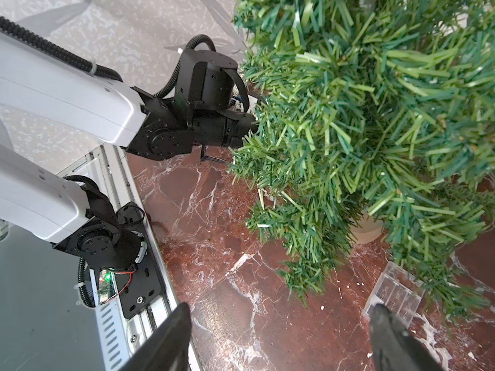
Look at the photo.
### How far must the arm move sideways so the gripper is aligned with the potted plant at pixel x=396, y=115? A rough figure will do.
64 millimetres to the right

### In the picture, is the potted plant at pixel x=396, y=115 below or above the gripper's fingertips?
above

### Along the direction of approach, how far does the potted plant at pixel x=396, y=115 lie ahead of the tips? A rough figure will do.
around 77 millimetres

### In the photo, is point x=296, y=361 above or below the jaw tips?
below

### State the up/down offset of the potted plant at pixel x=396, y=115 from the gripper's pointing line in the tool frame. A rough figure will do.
49 millimetres up

